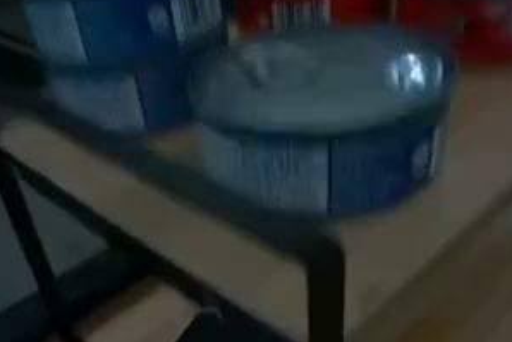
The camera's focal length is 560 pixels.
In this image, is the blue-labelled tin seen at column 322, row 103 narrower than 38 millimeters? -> No
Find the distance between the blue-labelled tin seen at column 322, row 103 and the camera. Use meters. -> ~0.167 meters
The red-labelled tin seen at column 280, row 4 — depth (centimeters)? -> ~27.3 centimeters
